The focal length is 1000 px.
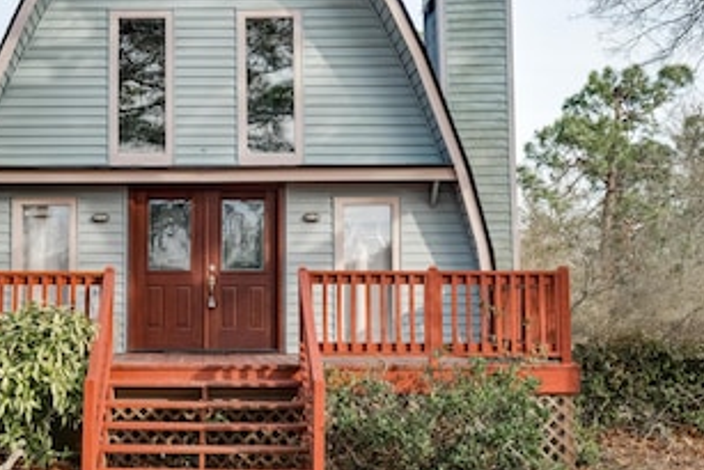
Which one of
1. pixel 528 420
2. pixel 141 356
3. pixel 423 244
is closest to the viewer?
pixel 528 420

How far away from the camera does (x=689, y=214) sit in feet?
70.5

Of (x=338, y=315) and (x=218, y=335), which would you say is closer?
(x=338, y=315)

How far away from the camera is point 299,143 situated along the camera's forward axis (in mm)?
12115

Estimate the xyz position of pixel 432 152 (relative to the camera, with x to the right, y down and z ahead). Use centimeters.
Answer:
(93, -99, 1219)

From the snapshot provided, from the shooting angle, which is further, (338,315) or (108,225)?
(108,225)

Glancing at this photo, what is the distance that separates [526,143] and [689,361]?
556 inches

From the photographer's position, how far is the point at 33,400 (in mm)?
8407

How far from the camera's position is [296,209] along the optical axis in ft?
40.6

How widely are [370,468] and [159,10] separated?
248 inches

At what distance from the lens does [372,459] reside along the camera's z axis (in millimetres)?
8843

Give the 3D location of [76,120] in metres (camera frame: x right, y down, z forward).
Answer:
(-3.32, -1.39, 11.81)

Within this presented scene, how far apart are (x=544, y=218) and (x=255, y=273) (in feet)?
39.6

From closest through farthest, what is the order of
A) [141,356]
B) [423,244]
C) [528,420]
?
[528,420] < [141,356] < [423,244]

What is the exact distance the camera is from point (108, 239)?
12043 millimetres

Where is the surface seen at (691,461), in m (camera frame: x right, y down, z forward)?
(3.39, 2.30, 10.87)

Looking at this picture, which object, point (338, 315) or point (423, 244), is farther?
point (423, 244)

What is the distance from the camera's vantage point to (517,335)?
988 cm

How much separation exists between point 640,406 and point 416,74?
4752mm

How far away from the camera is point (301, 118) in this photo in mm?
12182

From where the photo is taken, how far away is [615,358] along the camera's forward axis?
41.8 ft

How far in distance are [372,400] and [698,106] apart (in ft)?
58.0

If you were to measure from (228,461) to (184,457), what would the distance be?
1.49 feet
